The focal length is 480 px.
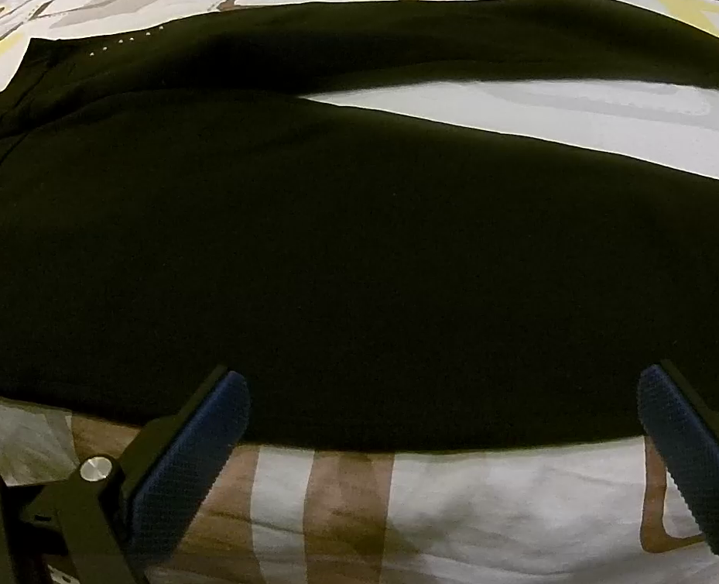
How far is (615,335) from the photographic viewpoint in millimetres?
169

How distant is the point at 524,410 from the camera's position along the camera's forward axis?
0.16 metres

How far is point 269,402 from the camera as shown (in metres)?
0.17

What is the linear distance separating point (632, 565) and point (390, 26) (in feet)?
1.29

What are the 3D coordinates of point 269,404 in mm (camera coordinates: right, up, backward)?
(-32, -40, -164)

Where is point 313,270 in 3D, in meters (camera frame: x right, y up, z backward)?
(-0.019, 0.009, -0.199)

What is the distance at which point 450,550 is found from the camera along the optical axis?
14.4cm

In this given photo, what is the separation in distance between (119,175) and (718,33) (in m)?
0.73

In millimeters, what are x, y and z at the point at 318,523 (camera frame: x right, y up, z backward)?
(-16, -77, -147)

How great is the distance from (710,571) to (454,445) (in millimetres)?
119

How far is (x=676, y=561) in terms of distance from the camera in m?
0.13

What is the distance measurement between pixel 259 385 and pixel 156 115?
20.8 centimetres

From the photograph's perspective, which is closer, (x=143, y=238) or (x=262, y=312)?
(x=262, y=312)

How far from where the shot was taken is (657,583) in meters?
0.13

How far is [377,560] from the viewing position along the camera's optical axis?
147mm

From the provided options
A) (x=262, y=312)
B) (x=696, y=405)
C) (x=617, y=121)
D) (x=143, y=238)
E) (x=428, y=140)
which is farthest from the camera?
(x=617, y=121)

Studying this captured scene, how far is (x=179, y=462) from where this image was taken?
0.08m

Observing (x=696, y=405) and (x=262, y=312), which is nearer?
(x=696, y=405)

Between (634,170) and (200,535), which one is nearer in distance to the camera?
(200,535)

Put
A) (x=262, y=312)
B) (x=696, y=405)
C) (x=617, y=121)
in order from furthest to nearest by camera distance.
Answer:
1. (x=617, y=121)
2. (x=262, y=312)
3. (x=696, y=405)

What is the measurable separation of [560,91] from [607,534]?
0.31 metres

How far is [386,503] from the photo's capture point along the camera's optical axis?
0.482 feet

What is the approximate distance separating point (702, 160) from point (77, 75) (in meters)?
0.53
